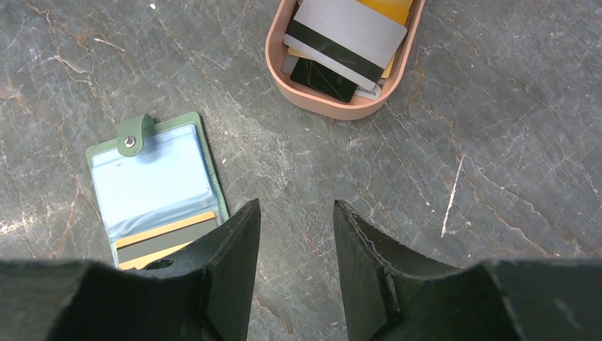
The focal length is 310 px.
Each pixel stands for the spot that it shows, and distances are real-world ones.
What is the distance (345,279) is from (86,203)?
10.04 inches

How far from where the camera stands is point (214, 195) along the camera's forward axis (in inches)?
9.87

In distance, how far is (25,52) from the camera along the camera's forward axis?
284 millimetres

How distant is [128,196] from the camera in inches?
9.92

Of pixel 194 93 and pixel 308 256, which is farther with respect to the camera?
pixel 194 93

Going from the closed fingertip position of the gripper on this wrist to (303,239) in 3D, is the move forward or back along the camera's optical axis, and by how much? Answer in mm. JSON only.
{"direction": "forward", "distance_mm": 98}

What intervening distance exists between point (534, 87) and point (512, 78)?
0.018 meters

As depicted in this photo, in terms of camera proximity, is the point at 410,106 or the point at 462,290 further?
the point at 410,106

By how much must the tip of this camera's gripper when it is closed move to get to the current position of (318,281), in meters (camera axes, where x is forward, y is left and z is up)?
(0.093, -0.017, -0.071)

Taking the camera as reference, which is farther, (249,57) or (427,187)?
(249,57)

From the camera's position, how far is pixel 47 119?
0.275 metres

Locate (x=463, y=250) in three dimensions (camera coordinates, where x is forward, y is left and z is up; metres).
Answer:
(0.238, -0.129, -0.062)

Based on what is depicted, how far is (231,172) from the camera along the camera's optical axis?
0.846 feet

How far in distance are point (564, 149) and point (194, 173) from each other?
0.299 metres

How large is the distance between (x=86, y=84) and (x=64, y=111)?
3.2 cm

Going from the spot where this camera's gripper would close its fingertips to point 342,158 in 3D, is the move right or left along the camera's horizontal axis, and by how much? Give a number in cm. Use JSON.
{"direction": "right", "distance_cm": 3.7}

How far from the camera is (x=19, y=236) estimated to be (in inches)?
10.38

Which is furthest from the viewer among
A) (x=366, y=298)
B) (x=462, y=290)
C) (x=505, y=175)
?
(x=505, y=175)

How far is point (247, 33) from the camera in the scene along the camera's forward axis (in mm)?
272

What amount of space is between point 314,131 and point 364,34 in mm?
86

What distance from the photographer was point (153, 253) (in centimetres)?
24.3

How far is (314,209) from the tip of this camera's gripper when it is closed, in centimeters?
10.2

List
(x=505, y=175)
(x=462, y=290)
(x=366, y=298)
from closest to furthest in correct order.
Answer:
(x=462, y=290) → (x=366, y=298) → (x=505, y=175)

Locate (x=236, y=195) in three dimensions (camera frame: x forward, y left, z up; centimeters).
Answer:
(25.5, 5.2, -2.0)

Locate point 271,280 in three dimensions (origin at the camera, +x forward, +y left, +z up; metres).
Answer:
(0.245, 0.022, -0.088)

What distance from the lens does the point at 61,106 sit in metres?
0.276

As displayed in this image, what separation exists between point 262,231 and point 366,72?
0.153 metres
